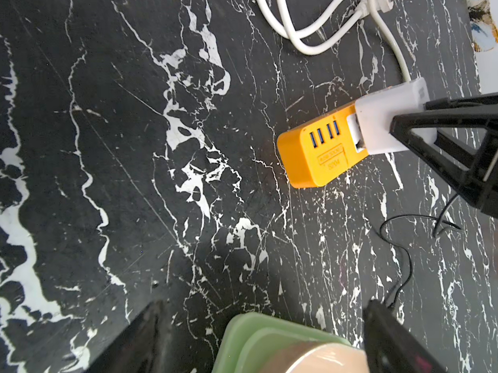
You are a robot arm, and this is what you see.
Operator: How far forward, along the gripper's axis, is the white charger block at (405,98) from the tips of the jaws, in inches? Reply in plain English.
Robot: The approach depth from the fingertips to the white charger block at (405,98) is about 5.7 in.
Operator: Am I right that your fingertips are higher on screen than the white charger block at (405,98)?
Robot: No.
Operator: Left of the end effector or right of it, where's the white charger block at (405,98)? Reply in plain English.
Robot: For alignment with the white charger block at (405,98), the direction of travel is right.
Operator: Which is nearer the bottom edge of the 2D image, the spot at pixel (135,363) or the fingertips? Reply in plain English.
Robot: The spot at pixel (135,363) is nearer the bottom of the 2D image than the fingertips.
